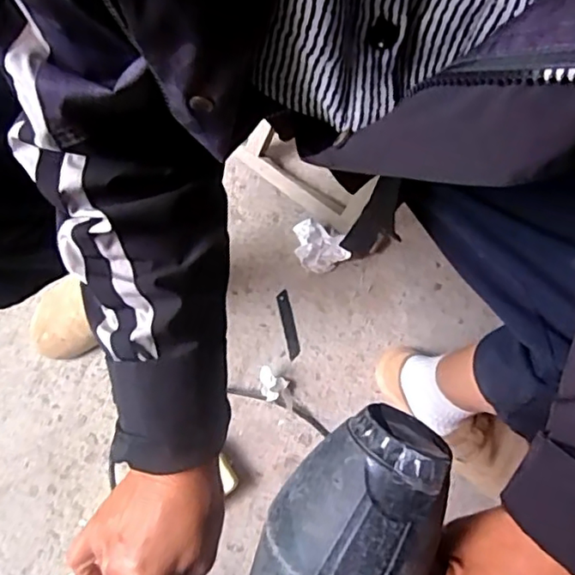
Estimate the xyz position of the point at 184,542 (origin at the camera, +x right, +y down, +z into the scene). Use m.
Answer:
(-0.065, 0.161, 0.363)

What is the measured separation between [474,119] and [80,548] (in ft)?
1.210

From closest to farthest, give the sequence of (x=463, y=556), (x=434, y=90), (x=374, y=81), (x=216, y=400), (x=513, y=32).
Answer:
(x=513, y=32)
(x=434, y=90)
(x=374, y=81)
(x=463, y=556)
(x=216, y=400)

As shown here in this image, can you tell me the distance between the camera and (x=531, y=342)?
16.14 inches

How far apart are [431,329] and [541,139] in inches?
25.11

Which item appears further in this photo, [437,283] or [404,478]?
[437,283]

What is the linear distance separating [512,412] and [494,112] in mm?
383

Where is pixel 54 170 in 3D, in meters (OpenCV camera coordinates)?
(-0.133, -0.067, 0.330)

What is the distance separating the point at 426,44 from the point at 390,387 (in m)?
0.528

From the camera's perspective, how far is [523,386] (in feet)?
1.543

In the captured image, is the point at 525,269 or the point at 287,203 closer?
the point at 525,269

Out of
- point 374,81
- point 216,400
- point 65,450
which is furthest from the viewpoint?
point 65,450

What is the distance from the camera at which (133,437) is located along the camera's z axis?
1.199 ft

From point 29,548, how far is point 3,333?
287 mm

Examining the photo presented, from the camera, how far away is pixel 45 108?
0.280 metres

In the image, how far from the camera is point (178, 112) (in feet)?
0.892

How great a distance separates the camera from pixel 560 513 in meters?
0.293

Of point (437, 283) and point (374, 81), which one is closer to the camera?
point (374, 81)

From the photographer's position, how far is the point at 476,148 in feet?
0.646

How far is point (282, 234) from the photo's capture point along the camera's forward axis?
33.01 inches

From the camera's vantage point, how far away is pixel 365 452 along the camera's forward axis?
0.290 meters

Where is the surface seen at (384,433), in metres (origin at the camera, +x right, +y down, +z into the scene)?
(0.049, 0.074, 0.291)

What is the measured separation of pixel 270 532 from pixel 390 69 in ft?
0.799
